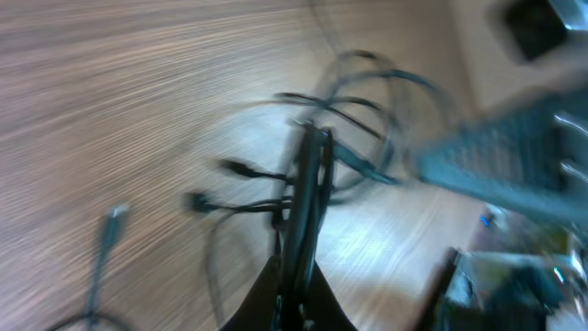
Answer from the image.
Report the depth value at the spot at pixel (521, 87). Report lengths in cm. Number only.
71.2

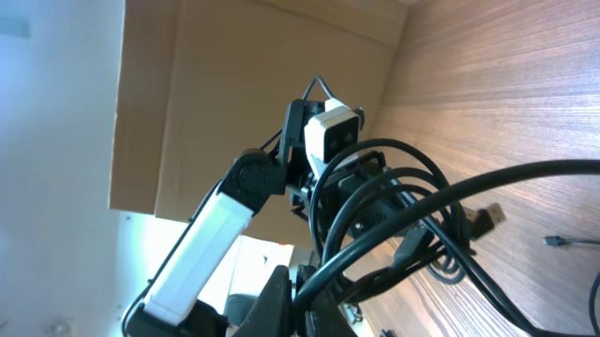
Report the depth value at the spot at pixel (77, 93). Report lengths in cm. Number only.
217.8

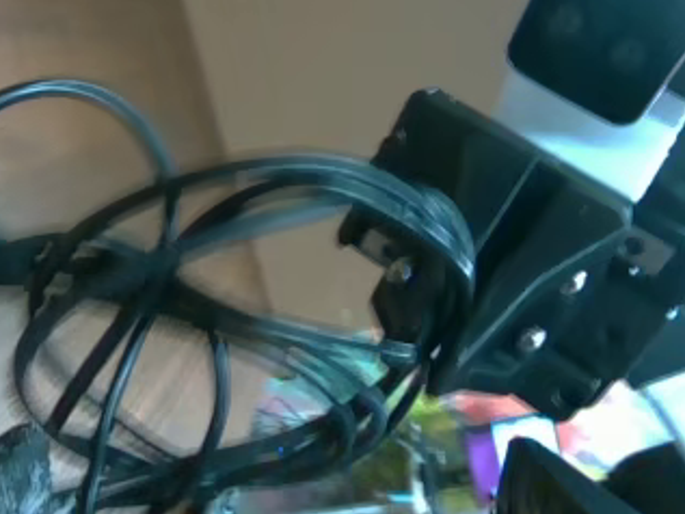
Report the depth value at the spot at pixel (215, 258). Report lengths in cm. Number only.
86.0

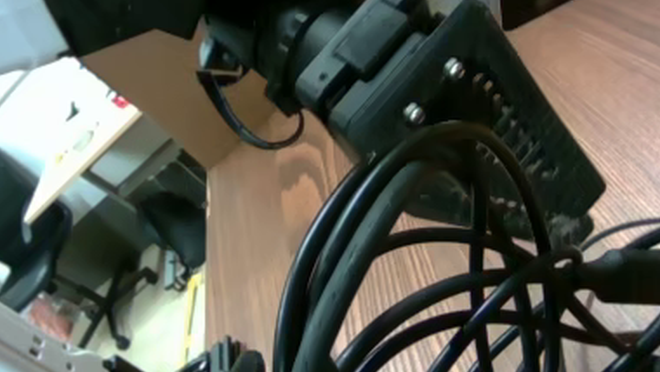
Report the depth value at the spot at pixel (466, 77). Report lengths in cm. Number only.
19.9

